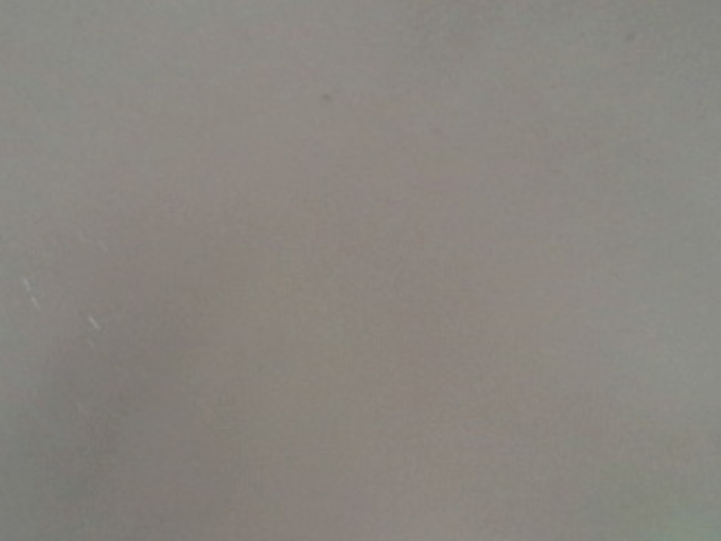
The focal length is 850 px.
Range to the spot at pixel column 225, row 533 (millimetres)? 457
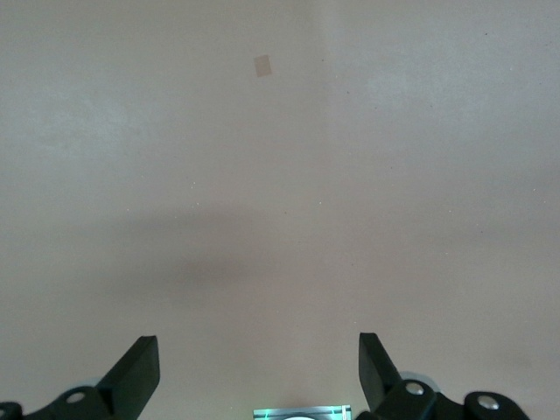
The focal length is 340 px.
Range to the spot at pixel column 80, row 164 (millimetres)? 582
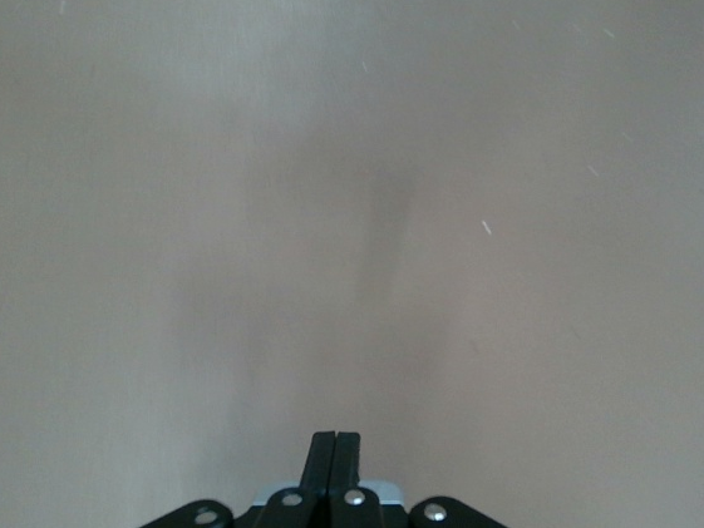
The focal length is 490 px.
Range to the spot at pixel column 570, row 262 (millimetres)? 247
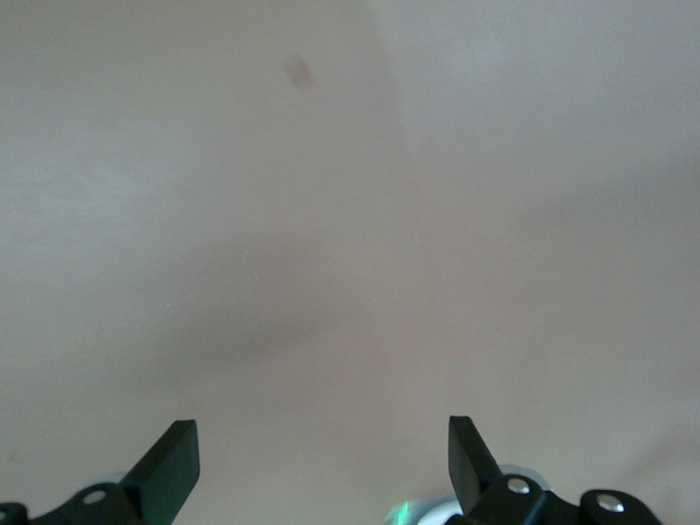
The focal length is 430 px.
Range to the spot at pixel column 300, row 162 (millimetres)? 510
